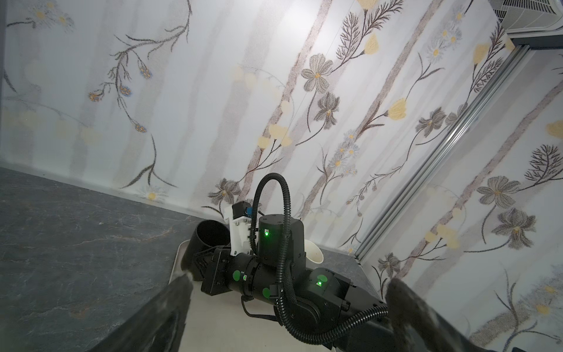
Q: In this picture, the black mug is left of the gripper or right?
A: Aligning the TCP with the black mug requires a shift to the left.
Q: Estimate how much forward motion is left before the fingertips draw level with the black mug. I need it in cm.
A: The approach-axis offset between the TCP and the black mug is 29.9 centimeters.
